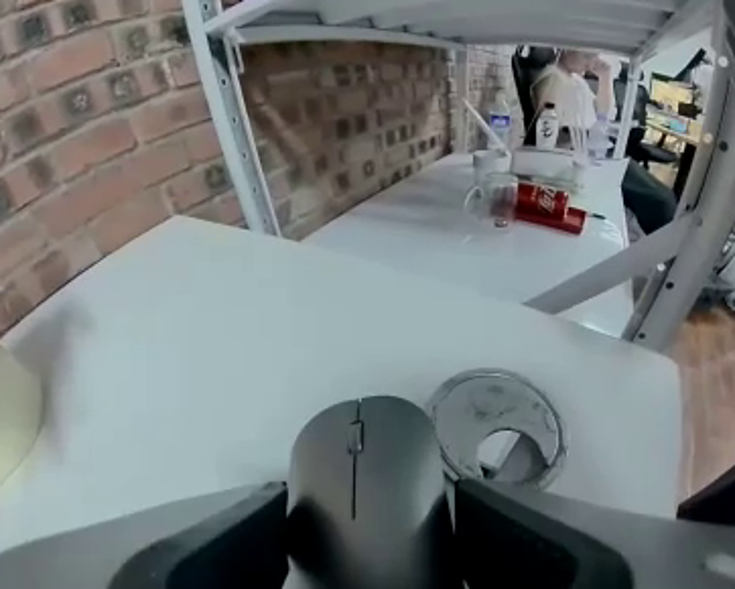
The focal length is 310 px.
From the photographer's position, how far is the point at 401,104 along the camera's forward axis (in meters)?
0.835

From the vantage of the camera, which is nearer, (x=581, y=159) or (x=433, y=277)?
(x=433, y=277)

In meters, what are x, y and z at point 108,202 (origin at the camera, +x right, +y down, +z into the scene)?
(-0.359, -0.140, 0.353)

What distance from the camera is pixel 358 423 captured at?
0.340ft

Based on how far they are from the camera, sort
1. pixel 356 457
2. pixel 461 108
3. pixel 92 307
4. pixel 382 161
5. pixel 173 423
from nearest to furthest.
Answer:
pixel 356 457 < pixel 173 423 < pixel 92 307 < pixel 382 161 < pixel 461 108

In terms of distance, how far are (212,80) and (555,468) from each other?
0.558 meters

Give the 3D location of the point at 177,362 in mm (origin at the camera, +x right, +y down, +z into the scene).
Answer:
(-126, 42, 180)

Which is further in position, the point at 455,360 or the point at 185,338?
the point at 185,338

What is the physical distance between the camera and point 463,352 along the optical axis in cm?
16.1

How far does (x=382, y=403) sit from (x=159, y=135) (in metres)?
0.503

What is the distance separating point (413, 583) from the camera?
0.202 feet

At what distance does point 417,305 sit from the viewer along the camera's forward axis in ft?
0.648

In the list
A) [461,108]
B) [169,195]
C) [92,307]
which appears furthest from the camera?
[461,108]

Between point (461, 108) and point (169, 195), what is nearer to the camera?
point (169, 195)

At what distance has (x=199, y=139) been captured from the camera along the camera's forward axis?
1.440 feet

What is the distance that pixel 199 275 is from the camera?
10.58 inches

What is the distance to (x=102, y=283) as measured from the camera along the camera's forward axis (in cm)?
29.8

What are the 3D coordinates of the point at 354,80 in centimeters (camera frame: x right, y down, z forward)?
(-3.1, -51.1, 66.7)

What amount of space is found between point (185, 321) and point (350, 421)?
17.5cm

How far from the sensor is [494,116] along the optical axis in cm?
87.9

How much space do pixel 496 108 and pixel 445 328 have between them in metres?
1.007

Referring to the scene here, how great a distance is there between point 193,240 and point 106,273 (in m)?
0.127

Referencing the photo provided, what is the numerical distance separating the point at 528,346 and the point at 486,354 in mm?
26
